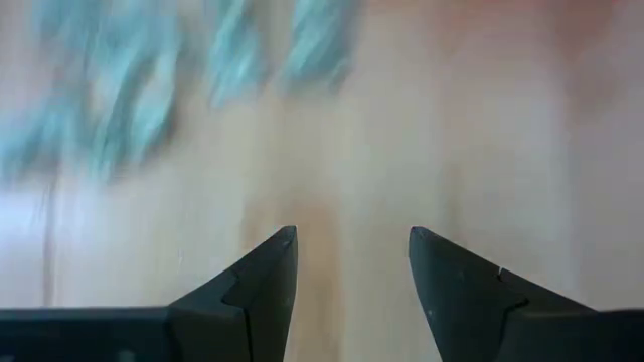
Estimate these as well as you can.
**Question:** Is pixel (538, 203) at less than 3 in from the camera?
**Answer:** no

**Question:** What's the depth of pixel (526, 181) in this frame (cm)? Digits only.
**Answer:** 13

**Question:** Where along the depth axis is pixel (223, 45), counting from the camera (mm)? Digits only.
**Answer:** 153

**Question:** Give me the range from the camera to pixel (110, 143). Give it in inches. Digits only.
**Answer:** 6

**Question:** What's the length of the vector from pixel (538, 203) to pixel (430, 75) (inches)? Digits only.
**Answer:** 3

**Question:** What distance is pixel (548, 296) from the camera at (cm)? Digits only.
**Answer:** 6

